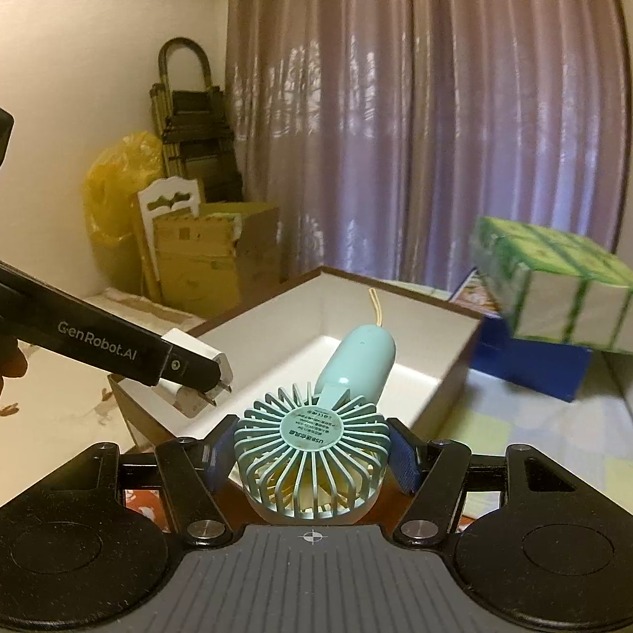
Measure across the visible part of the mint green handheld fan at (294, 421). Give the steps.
Real size: about 5.3 cm
Endpoints: (241, 418), (387, 427)
Size in pixels = sqrt((387 - 241)^2 + (427 - 418)^2) = 146 px
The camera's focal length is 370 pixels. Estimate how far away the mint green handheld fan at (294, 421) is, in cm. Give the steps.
Depth = focal length * real size / size in pixels = 370 * 5.3 / 146 = 13.4 cm
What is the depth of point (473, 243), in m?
0.59
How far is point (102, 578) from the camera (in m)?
0.04
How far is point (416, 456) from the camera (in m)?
0.10
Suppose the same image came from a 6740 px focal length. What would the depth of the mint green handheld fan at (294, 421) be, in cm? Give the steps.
Depth = focal length * real size / size in pixels = 6740 * 5.3 / 146 = 244.7 cm
